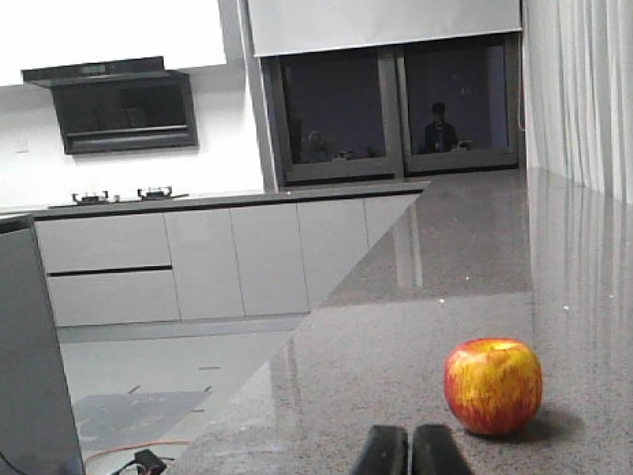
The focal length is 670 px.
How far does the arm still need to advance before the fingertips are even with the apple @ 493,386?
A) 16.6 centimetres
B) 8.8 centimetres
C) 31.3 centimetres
C

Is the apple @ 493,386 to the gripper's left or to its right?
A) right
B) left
A

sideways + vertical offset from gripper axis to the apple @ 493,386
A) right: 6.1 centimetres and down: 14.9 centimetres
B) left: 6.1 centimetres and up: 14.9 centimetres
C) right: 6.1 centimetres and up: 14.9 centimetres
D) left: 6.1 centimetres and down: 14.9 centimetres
A

